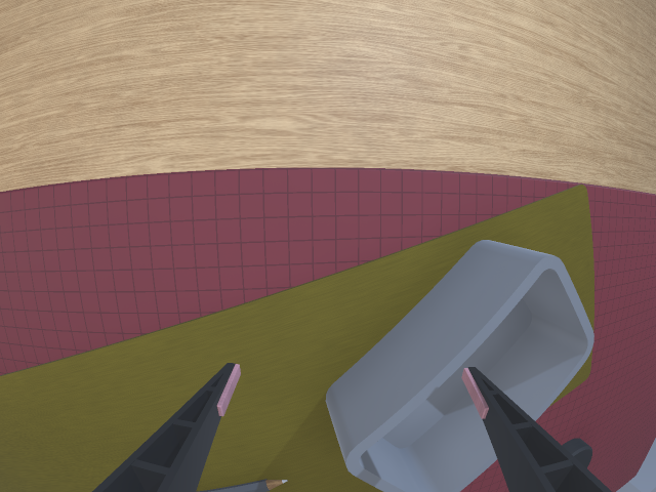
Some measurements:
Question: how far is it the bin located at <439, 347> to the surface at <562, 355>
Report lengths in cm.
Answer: About 11.0cm

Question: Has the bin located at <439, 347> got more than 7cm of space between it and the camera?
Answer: Yes

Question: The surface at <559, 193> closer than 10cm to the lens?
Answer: No

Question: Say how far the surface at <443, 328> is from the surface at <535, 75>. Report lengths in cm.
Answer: About 144.4cm

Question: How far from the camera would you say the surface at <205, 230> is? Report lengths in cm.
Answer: About 19.1cm

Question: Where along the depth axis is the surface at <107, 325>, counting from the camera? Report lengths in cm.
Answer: About 18.7cm

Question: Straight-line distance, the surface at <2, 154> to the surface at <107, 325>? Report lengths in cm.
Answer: About 127.7cm

